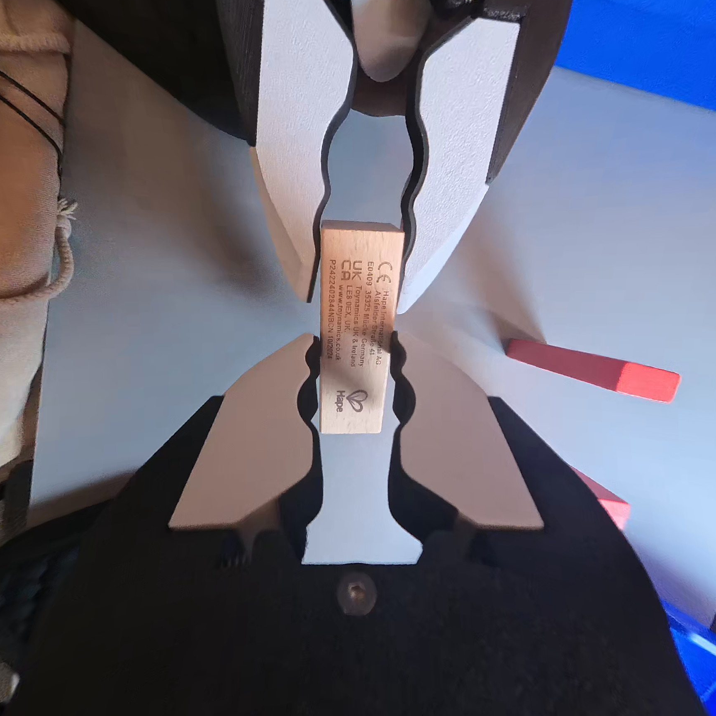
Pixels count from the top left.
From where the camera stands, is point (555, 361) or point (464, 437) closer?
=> point (464, 437)
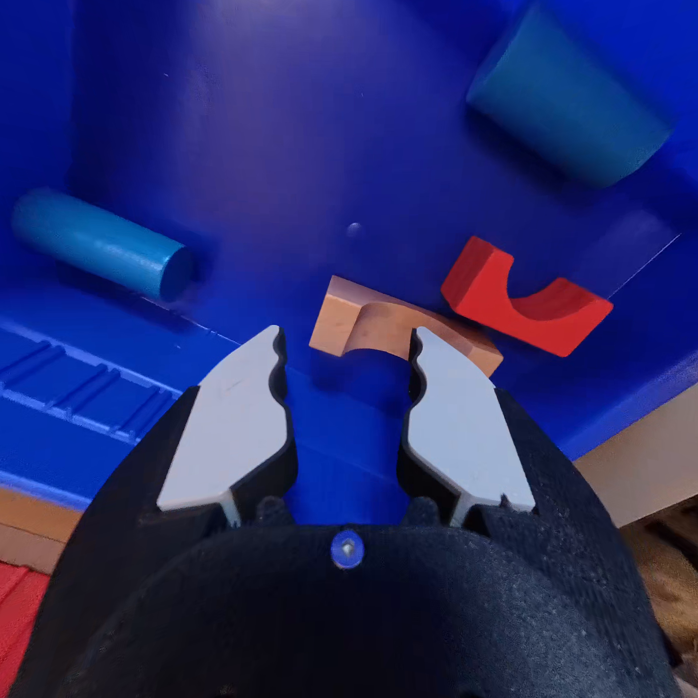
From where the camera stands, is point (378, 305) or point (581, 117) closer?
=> point (581, 117)
